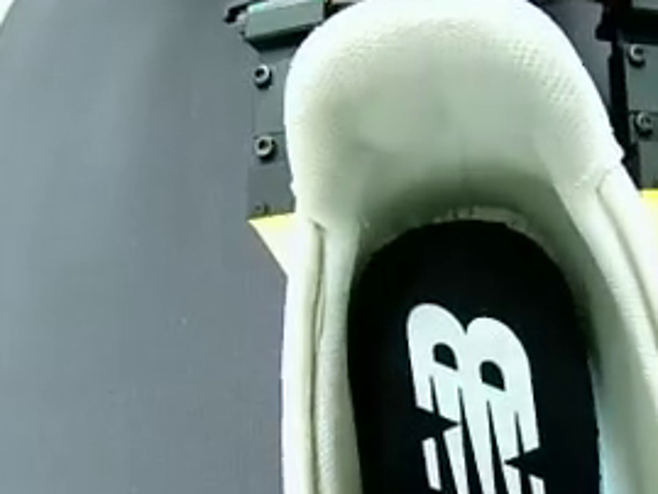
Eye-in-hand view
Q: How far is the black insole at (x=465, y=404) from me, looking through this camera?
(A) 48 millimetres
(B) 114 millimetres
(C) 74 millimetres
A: (B)
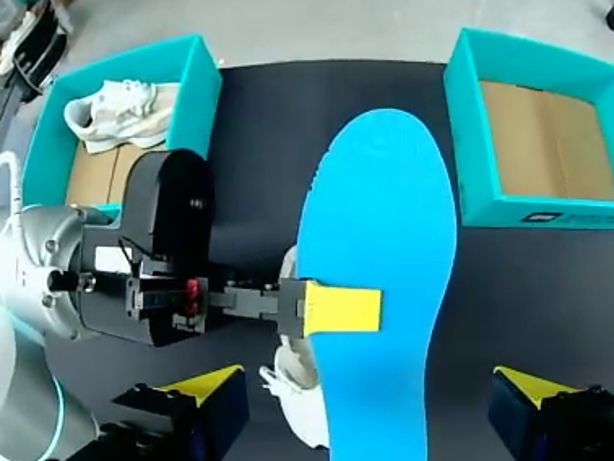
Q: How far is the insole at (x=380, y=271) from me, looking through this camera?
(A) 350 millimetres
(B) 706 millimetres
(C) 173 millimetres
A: (C)
